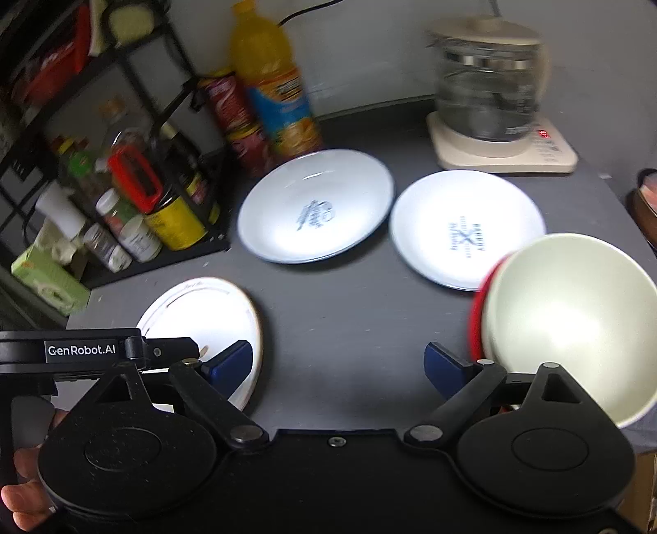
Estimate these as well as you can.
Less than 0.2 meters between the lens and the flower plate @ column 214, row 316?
no
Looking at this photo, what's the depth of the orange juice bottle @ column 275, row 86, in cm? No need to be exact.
33 centimeters
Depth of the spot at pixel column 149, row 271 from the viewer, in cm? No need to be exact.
43 centimeters
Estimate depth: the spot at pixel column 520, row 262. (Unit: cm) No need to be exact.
18 centimeters
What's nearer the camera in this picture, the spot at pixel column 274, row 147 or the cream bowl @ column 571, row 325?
the cream bowl @ column 571, row 325
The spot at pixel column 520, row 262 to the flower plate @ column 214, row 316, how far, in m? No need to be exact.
0.31 meters
